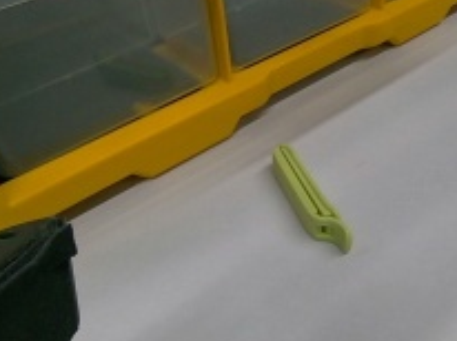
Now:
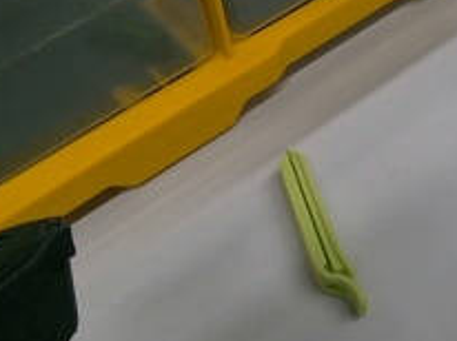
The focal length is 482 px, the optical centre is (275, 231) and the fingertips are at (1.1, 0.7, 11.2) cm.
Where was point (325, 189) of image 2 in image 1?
[312, 169]
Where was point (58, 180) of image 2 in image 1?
[92, 162]
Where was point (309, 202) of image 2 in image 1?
[300, 176]
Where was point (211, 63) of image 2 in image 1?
[215, 85]
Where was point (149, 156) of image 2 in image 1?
[163, 152]
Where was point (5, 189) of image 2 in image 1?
[46, 168]
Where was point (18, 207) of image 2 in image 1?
[57, 180]
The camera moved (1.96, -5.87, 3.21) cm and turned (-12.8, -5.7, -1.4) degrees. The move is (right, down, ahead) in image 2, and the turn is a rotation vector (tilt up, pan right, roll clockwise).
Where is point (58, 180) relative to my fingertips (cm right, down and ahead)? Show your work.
Match in image 1: (92, 162)
Lens distortion: small
Without the rotation = (92, 162) rotated by (12.8, 5.7, 1.4) degrees = (139, 47)
Shift in y = 47 − 180 = -133 px
Pixels from centre = 47 − 231 = -184 px
Depth = (focal length × move down − pixels from centre × move ahead) ÷ shift = (482 × (-5.87) − (-184) × 3.21) ÷ (-133) = (-2829.34 − (-590.64)) ÷ (-133) = -2238.7 ÷ (-133) = 16.8 cm
Right of the camera = (x − centre x) × depth ÷ focal length = (58 − 275) × 16.8 ÷ 482 = -7.6 cm
Down from the camera = (y − centre y) × depth ÷ focal length = (180 − 231) × 16.8 ÷ 482 = -1.8 cm
Offset = (right, down, depth) − fingertips = (-7.6, -1.8, 16.8) − (1.1, 0.7, 11.2) = (-8.7, -2.5, 5.6) cm
Between the fingers? no
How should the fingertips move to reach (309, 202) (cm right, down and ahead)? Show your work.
Match in image 1: (300, 176)
Lens distortion: small
Without the rotation = (300, 176) rotated by (12.8, 5.7, 1.4) degrees = (354, 62)
Shift in y = 62 − 202 = -140 px
Pixels from centre = 62 − 231 = -169 px
Depth = (focal length × move down − pixels from centre × move ahead) ÷ shift = (482 × (-5.87) − (-169) × 3.21) ÷ (-140) = (-2829.34 − (-542.49)) ÷ (-140) = -2286.85 ÷ (-140) = 16.3 cm
Right of the camera = (x − centre x) × depth ÷ focal length = (309 − 275) × 16.3 ÷ 482 = 1.1 cm
Down from the camera = (y − centre y) × depth ÷ focal length = (202 − 231) × 16.3 ÷ 482 = -1.0 cm
Offset = (right, down, depth) − fingertips = (1.1, -1.0, 16.3) − (1.1, 0.7, 11.2) = (0.0, -1.7, 5.1) cm
Between the fingers? no
